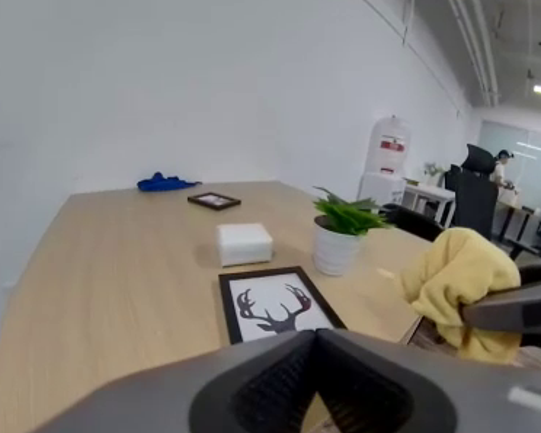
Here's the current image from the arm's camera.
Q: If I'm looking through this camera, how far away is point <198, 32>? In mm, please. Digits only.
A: 784
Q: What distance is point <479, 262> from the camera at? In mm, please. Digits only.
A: 128
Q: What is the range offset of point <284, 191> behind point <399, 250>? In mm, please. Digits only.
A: 540
